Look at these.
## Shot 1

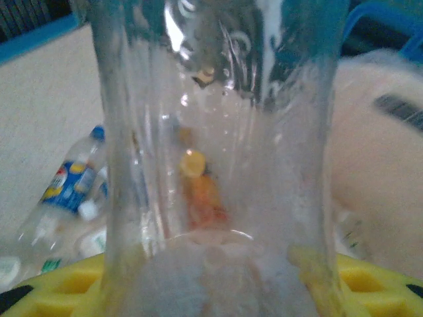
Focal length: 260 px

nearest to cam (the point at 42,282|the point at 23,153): point at 42,282
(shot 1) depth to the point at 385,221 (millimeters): 380
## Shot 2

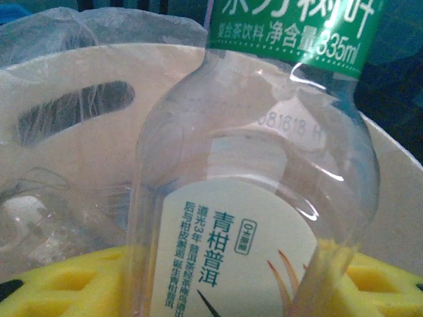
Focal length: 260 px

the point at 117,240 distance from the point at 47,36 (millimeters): 151
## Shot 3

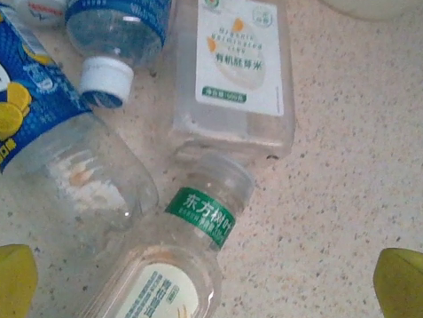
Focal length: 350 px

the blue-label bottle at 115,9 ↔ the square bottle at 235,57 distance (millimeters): 80
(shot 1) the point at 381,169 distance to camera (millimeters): 368
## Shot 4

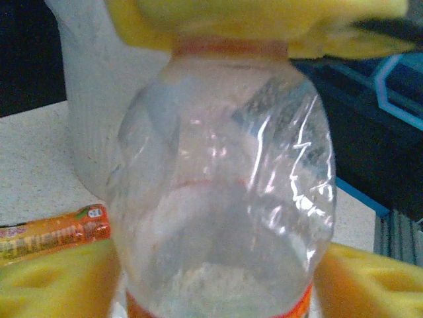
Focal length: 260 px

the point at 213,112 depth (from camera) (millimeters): 75
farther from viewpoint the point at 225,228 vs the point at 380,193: point at 380,193
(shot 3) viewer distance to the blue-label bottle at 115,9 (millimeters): 187
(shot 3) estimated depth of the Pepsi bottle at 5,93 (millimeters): 159
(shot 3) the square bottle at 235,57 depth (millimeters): 221
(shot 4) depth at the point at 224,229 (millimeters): 65
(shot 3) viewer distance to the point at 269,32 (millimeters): 236
